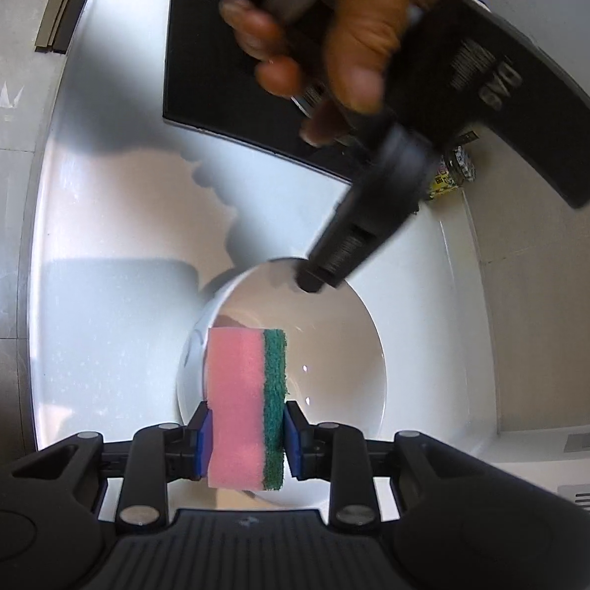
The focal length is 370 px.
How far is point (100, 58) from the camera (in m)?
0.239
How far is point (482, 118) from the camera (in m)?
0.076
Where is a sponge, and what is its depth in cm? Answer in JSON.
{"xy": [246, 361], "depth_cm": 13.5}
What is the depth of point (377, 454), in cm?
9.0
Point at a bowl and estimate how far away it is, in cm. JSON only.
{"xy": [333, 347], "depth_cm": 26.0}
